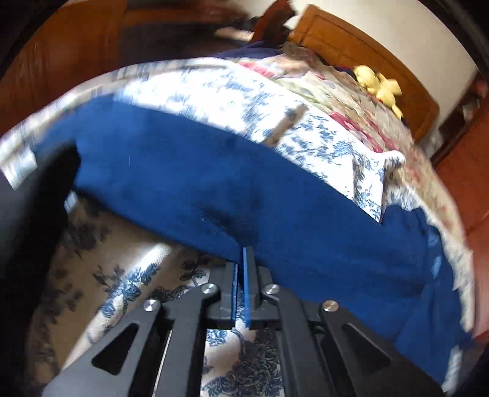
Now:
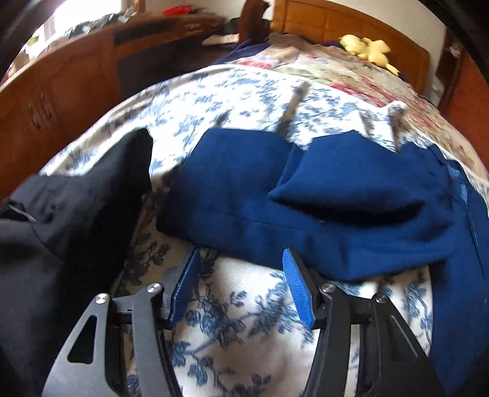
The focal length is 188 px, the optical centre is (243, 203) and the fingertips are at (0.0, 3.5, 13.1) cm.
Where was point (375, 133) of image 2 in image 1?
[363, 187]
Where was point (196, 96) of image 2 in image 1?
[172, 93]
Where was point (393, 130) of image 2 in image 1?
[383, 184]
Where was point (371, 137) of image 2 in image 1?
[357, 194]
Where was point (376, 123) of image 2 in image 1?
[367, 173]
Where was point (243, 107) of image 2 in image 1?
[217, 121]
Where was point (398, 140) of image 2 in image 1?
[386, 196]
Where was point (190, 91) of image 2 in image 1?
[169, 84]
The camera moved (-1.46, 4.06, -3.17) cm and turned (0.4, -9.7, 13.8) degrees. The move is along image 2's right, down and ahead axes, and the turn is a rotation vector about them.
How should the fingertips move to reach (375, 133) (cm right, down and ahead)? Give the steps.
Match in image 1: (363, 187)
Lens distortion: too large to triangulate
Estimated depth ≈ 18.2 cm
Right of the camera ≈ 16.7 cm
Down from the camera ≈ -8.7 cm
Offset = (right, down, depth) - fingertips = (16.7, -8.7, 18.2) - (0.0, 3.5, 13.1) = (16.7, -12.2, 5.1) cm
If I closed now, would that point be between the fingertips? no
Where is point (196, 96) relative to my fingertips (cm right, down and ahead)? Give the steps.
Match in image 1: (172, 93)
Lens distortion: too large to triangulate
Estimated depth ≈ 22.6 cm
Right of the camera ≈ -6.5 cm
Down from the camera ≈ -14.8 cm
Offset = (right, down, depth) - fingertips = (-6.5, -14.8, 22.6) - (0.0, 3.5, 13.1) = (-6.5, -18.3, 9.5) cm
If I closed now, would that point be between the fingertips? no
